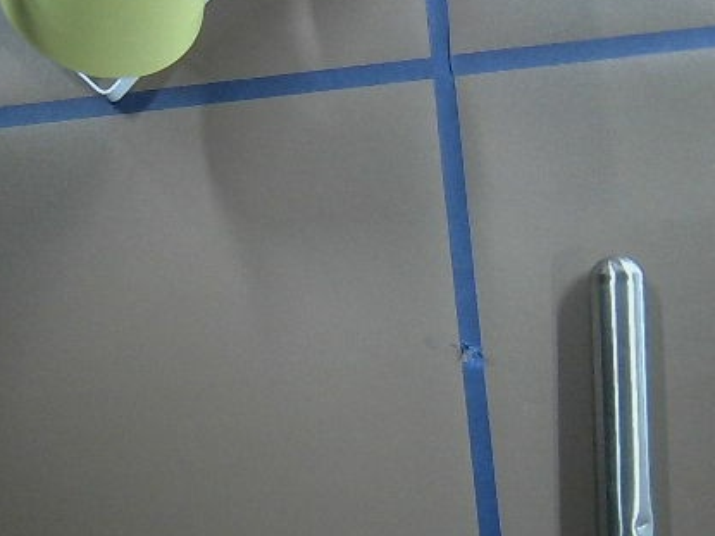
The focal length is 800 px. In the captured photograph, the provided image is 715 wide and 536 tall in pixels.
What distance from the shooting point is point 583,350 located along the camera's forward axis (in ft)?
1.244

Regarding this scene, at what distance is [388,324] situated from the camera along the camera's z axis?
375mm

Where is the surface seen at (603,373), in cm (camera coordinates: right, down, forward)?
(11.0, 4.7, 36.8)

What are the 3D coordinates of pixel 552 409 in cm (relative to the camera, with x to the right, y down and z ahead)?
(9.0, 6.6, 37.7)

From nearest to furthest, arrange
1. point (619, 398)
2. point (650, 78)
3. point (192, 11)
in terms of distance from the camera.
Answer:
point (192, 11), point (619, 398), point (650, 78)

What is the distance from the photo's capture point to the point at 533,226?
0.381 metres

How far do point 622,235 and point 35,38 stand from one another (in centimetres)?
26.5

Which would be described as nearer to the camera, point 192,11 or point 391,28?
point 192,11

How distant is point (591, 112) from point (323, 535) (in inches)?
9.14

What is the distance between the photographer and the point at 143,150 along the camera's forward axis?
373 millimetres

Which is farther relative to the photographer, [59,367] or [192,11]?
[59,367]

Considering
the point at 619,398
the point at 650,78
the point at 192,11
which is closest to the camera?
the point at 192,11

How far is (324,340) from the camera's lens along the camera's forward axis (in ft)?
1.224

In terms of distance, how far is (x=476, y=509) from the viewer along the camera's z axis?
37.3 cm

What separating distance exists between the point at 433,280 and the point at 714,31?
172 mm

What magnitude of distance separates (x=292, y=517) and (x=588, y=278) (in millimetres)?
177

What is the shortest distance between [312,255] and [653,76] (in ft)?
0.581

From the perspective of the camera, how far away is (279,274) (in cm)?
37.4

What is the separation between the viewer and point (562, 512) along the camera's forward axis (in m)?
0.374

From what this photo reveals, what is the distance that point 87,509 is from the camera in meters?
0.362

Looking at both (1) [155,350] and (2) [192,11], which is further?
(1) [155,350]

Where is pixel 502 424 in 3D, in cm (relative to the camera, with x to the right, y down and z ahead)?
(6.7, 7.3, 37.5)

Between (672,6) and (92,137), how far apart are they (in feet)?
0.903
